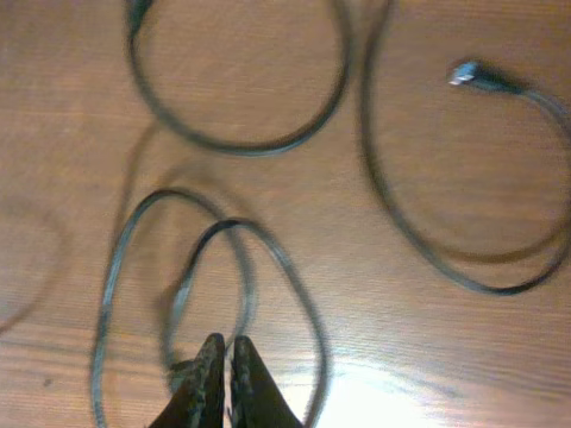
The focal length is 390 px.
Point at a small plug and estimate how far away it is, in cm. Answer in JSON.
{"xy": [471, 75], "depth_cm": 26.5}
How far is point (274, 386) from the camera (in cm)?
6.8
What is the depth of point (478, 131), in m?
0.27
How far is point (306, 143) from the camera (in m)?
0.27
